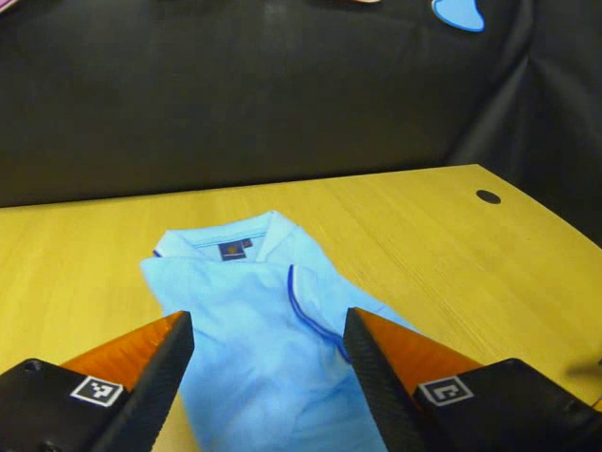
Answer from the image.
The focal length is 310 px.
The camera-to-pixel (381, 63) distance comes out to 15.2 inches.
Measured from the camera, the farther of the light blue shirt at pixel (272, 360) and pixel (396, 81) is pixel (396, 81).
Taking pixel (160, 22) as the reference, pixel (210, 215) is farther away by 5.5 inches.
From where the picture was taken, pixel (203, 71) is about 12.1 inches away.
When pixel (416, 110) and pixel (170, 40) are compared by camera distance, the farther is pixel (416, 110).
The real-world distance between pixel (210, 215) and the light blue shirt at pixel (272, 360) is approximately 9.3 inches.
